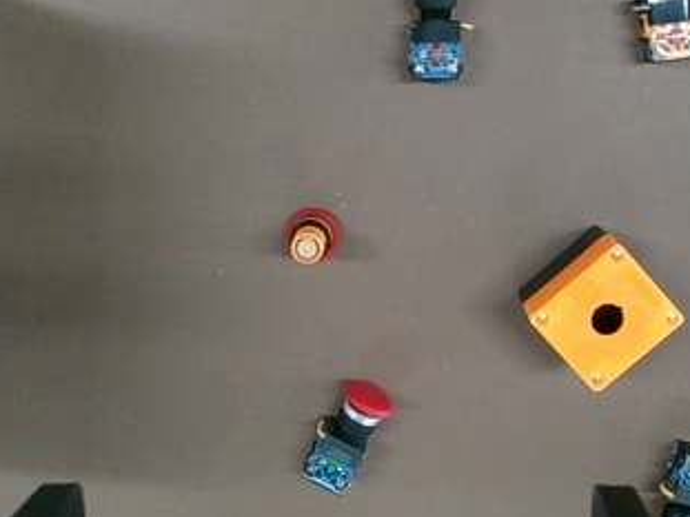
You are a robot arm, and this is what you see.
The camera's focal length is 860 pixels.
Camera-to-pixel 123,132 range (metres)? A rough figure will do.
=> The z-distance from the camera to pixel 123,132 is 0.61 m.
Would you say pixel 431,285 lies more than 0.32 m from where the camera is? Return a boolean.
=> True
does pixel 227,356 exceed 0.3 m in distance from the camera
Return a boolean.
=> True
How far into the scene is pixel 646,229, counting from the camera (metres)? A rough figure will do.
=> The camera sees pixel 646,229 at a depth of 0.60 m.
